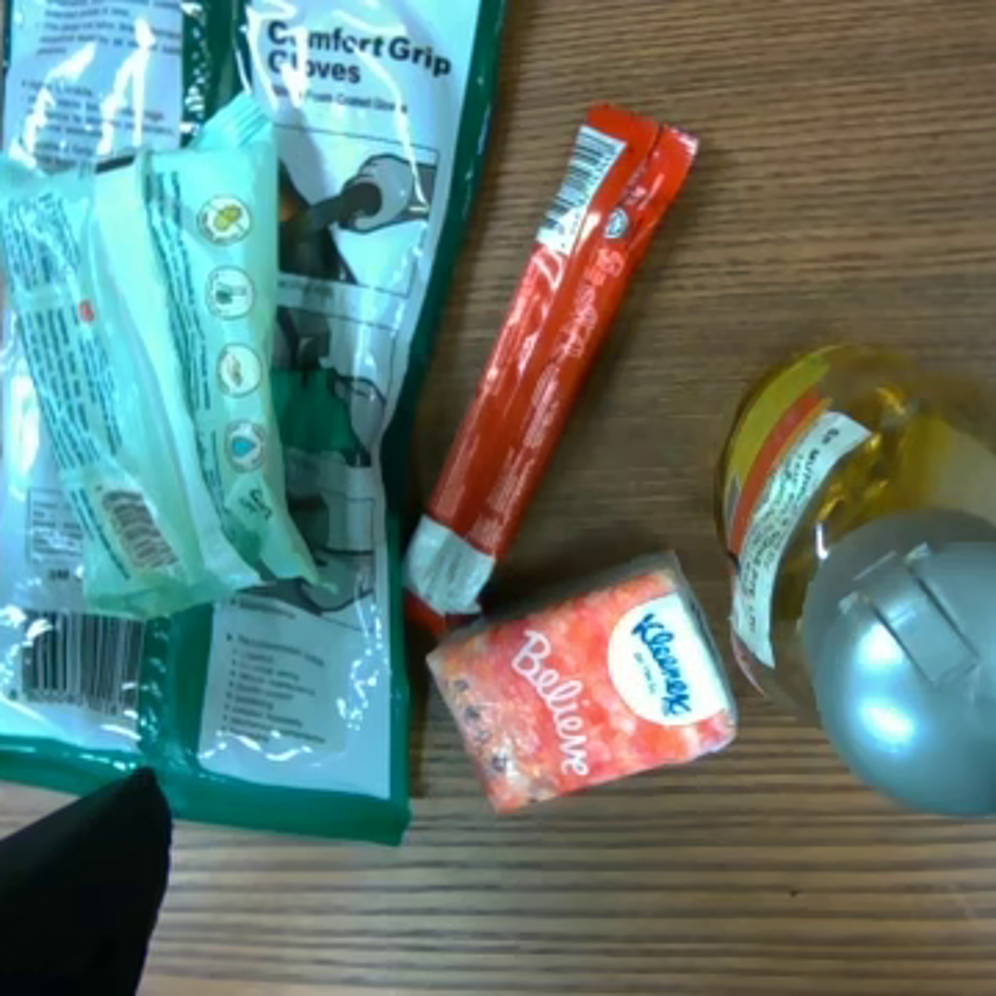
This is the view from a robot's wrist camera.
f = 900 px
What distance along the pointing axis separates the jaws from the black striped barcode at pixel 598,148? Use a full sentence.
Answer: Only counting the approach direction, the black striped barcode at pixel 598,148 is forward of the fingertip plane by 180 mm.
